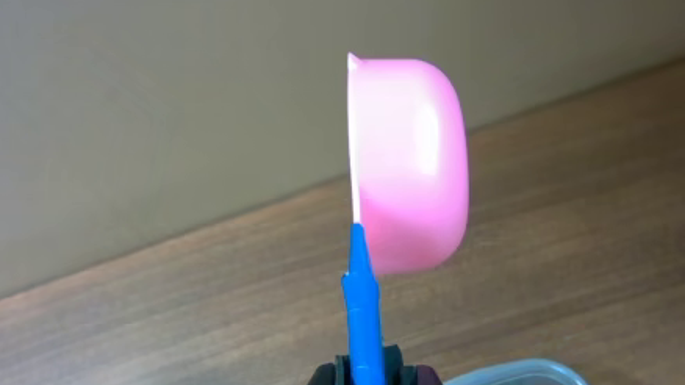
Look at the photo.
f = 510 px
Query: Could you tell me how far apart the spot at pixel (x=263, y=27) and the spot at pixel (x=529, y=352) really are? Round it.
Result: About 36 cm
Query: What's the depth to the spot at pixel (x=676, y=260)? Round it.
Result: About 44 cm
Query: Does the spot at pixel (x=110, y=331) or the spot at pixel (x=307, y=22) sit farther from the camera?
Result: The spot at pixel (x=110, y=331)
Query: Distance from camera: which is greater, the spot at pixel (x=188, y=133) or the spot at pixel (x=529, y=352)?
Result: The spot at pixel (x=188, y=133)
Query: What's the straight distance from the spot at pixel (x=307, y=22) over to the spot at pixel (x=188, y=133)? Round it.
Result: About 16 cm
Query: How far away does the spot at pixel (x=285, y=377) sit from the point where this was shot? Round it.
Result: About 47 cm
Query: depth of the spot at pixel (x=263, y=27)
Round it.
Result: About 45 cm
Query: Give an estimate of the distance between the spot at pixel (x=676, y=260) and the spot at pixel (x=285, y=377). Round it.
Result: About 38 cm
